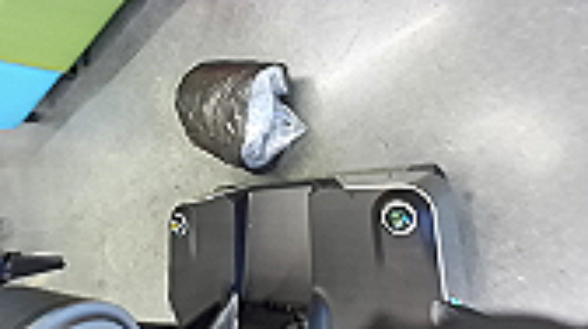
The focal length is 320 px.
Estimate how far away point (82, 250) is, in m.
1.607
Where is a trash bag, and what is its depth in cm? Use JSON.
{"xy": [243, 124], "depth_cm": 81.1}
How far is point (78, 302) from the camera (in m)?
0.249
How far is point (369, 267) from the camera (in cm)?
54.2
